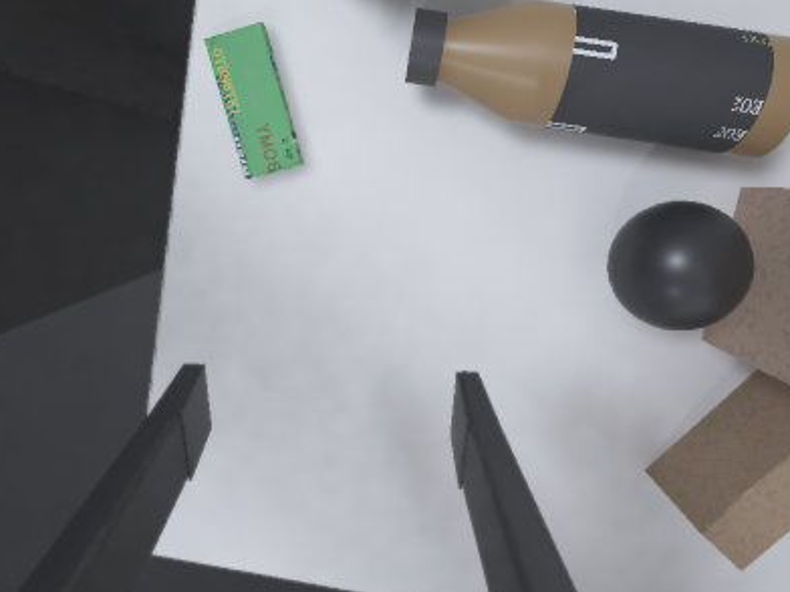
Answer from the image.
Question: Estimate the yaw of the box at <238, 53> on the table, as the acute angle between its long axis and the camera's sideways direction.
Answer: around 75 degrees

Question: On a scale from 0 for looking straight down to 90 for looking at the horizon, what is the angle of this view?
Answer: around 11 degrees

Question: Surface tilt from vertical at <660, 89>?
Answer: around 73 degrees

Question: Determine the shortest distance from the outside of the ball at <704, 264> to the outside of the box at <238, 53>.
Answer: around 0.145 m

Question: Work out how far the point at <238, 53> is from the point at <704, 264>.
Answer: around 0.217 m

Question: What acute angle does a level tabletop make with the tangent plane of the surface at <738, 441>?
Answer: around 90 degrees

